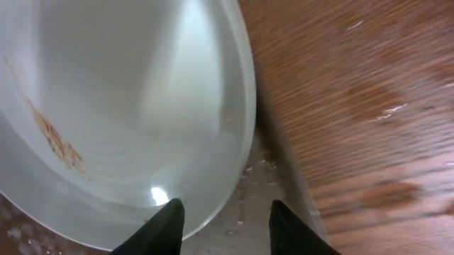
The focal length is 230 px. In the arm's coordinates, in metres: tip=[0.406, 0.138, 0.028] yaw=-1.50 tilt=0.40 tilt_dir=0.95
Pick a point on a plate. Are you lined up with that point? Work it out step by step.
Plate: at (128, 83)
Where the gripper would land: (245, 177)
Gap right in the image: about -0.066 m
Gap up in the image: about 0.052 m
Image right, in the arm's axes = (cos(yaw), sin(yaw)) = (cos(-1.50), sin(-1.50)) = (0.071, -0.997)
Image up, in the arm's axes = (-sin(yaw), cos(yaw)) = (0.997, 0.071)
Move = gap right * image right + gap up * image up = -0.066 * (0.071, -0.997) + 0.052 * (0.997, 0.071) = (0.047, 0.069) m
Target = tip + move = (0.406, 0.138) + (0.047, 0.069) = (0.453, 0.207) m
Distance to move = sqrt(0.047^2 + 0.069^2) = 0.083 m
Lined up (within 0.02 m)? 0.083 >= 0.02, so no
